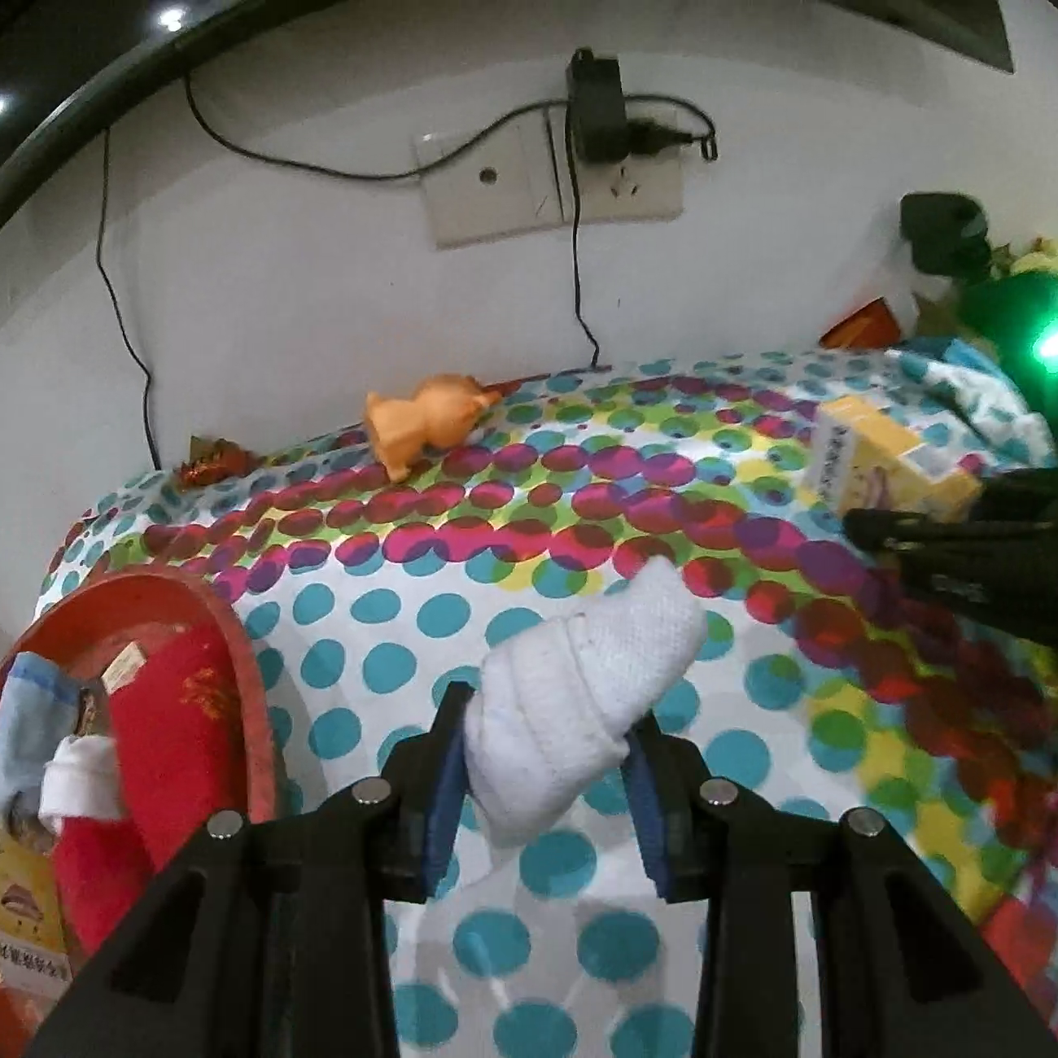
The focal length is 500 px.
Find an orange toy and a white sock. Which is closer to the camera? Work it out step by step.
Orange toy: at (426, 424), depth ≈ 28.2 cm
White sock: at (580, 692), depth ≈ 9.4 cm
Compare the depths: 9.4 < 28.2
Closer: white sock
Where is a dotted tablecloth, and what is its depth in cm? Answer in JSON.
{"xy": [388, 618], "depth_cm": 22.1}
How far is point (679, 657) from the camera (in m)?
0.098
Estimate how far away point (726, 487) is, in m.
0.251
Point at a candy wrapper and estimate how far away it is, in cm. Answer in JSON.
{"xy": [214, 464], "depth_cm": 33.7}
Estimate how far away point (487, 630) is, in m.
0.210
